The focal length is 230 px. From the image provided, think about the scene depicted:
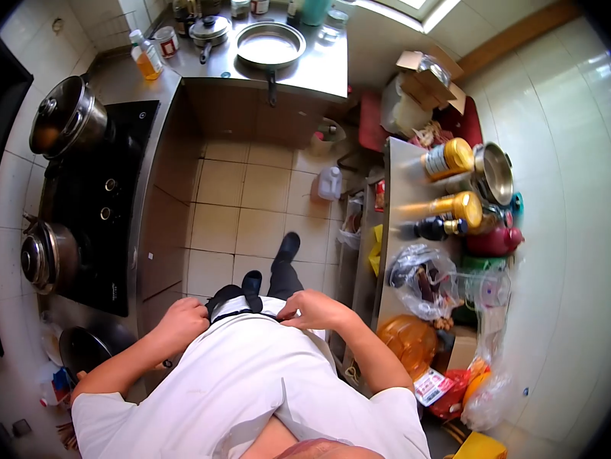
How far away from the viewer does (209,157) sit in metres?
1.416

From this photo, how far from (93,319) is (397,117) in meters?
1.606

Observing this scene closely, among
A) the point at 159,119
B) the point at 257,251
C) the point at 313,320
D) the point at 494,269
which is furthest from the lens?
the point at 257,251

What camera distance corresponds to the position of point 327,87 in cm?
77.5

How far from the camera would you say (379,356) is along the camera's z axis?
1.245 ft

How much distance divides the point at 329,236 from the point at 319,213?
0.171 meters

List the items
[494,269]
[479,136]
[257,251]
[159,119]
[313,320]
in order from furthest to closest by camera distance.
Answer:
[257,251] > [479,136] > [494,269] > [159,119] > [313,320]

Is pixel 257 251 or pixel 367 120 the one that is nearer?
pixel 367 120

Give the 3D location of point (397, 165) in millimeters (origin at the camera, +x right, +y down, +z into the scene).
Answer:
(388, -271, 907)

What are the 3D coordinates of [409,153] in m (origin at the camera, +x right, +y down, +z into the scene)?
(0.449, -0.328, 0.899)

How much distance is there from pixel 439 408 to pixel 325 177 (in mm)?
1352

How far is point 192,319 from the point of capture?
1.253 ft

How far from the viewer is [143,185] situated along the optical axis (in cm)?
60.7

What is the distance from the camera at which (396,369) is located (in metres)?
0.371

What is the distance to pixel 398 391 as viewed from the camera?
0.341 metres

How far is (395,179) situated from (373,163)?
0.565m

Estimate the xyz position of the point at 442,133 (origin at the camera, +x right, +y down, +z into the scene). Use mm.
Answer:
(764, -534, 1056)

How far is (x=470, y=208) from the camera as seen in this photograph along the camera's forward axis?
673 mm

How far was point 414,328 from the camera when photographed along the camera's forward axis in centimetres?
72.6

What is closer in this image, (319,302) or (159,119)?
(319,302)

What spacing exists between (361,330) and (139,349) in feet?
1.343

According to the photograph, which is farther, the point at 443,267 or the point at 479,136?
the point at 479,136

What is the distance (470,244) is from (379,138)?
764 millimetres
